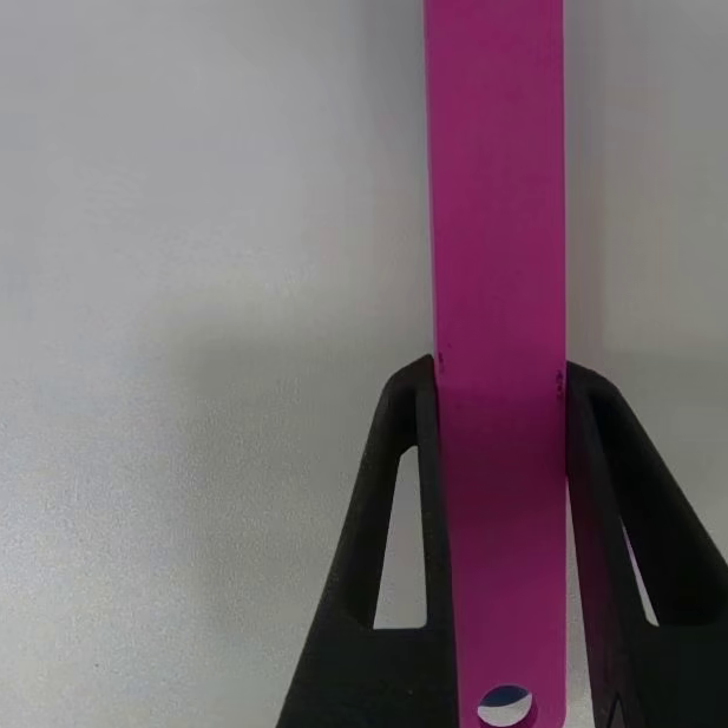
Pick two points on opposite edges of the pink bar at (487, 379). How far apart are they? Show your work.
Real size ~ 1.9 cm
Edge pixels: (436, 380), (566, 379)
Apparent size = sqrt((566 - 436)**2 + (380 - 379)**2) = 130 px
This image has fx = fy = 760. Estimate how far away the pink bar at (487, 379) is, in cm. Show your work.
Distance from the camera = focal length * real size / apparent size = 760 * 1.9 / 130 = 11.1 cm
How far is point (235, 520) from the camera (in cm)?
12.8
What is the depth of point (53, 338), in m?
0.12
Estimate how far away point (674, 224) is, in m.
0.12
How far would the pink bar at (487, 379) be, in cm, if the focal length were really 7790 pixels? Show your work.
Distance from the camera = focal length * real size / apparent size = 7790 * 1.9 / 130 = 113.9 cm
